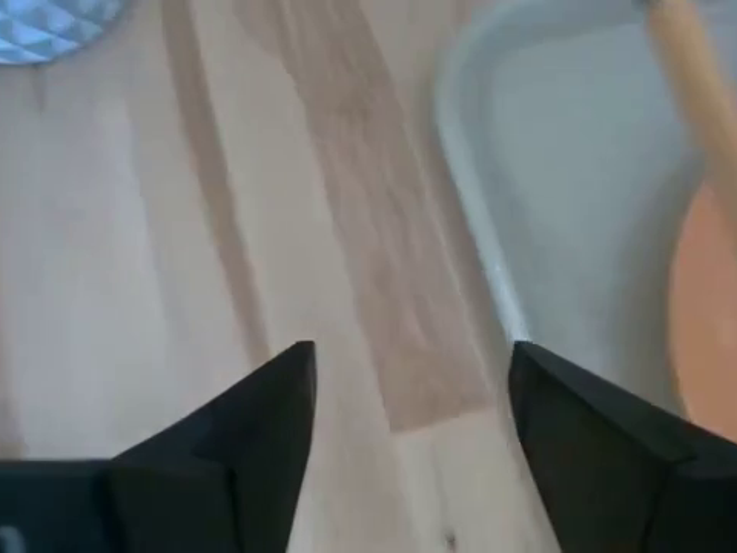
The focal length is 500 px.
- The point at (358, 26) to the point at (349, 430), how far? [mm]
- 195 mm
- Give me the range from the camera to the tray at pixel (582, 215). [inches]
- 9.1 in
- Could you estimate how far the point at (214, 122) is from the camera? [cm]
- 24.3 cm
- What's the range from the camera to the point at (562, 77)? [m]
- 0.244 m
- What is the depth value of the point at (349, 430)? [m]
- 0.216 m
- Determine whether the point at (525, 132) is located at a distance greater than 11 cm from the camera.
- yes
